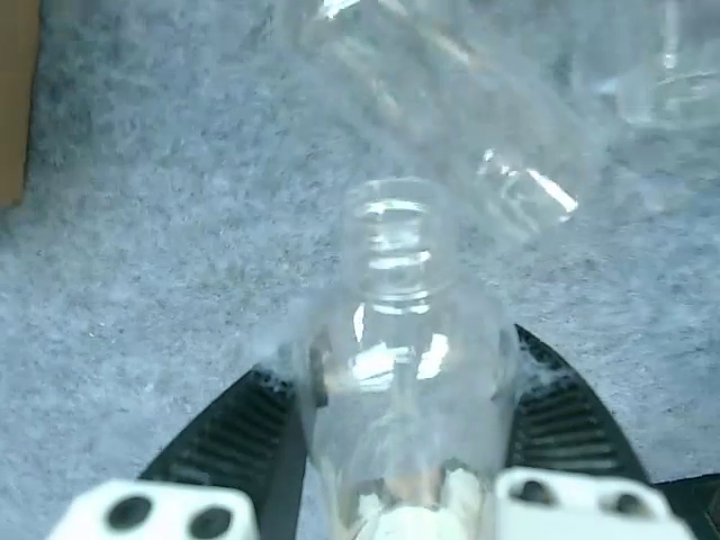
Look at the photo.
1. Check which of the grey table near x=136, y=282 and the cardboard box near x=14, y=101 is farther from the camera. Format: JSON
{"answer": "grey table"}
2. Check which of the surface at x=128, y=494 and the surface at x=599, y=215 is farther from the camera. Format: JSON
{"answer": "surface at x=599, y=215"}
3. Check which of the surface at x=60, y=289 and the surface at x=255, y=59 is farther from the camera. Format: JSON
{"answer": "surface at x=60, y=289"}
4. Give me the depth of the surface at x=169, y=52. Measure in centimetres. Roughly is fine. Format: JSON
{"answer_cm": 16}
